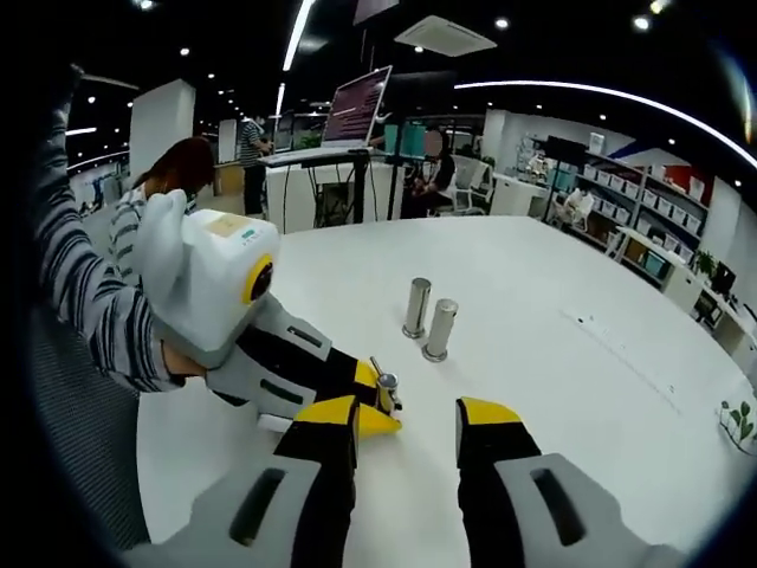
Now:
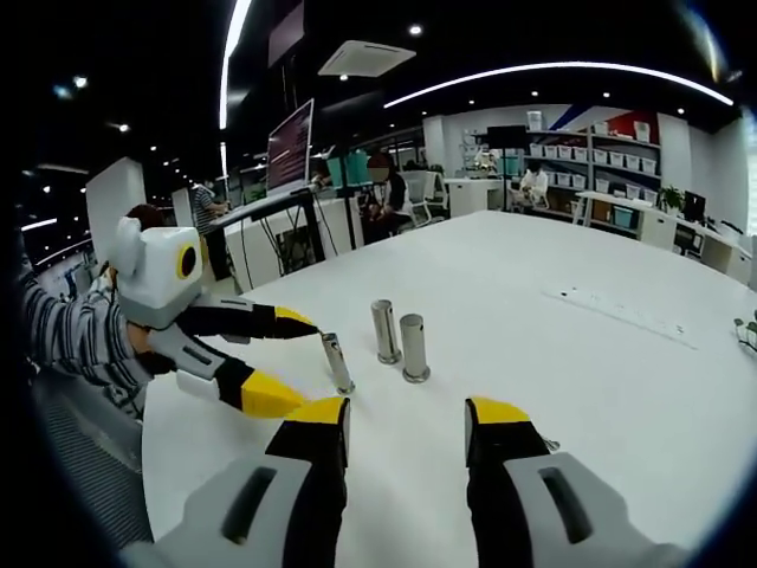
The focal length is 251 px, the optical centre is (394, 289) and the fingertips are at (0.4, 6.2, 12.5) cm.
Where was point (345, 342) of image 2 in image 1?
[374, 307]
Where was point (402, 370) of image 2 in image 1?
[422, 347]
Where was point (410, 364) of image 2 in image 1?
[432, 343]
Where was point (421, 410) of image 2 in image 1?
[434, 388]
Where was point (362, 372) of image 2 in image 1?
[383, 338]
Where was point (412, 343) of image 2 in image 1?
[440, 326]
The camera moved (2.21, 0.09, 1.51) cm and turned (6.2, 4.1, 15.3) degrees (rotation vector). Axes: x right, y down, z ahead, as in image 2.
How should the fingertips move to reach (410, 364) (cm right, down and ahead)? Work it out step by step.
Match in image 1: (432, 343)
Lens distortion: too large to triangulate
Estimated depth ≈ 21.7 cm
Right of the camera ≈ 1.4 cm
Down from the camera ≈ 6.7 cm
From the fingertips = (right, down, depth) − fingertips = (1.4, 6.7, 21.7) − (0.4, 6.2, 12.5) = (1.0, 0.5, 9.2) cm
Is that point where the fingertips would close? no
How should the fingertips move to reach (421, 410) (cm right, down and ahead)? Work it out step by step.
Match in image 1: (434, 388)
Lens distortion: too large to triangulate
Estimated depth ≈ 19.1 cm
Right of the camera ≈ 2.3 cm
Down from the camera ≈ 10.0 cm
From the fingertips = (right, down, depth) − fingertips = (2.3, 10.0, 19.1) − (0.4, 6.2, 12.5) = (1.9, 3.8, 6.6) cm
Is that point where the fingertips would close? no
